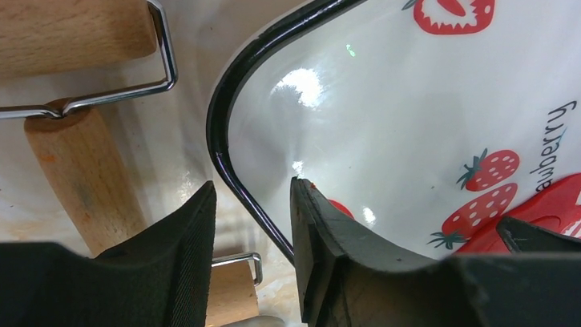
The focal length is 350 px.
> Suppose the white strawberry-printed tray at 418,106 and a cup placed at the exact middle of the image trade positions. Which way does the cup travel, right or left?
right
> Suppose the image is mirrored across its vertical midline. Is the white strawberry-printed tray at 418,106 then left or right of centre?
left
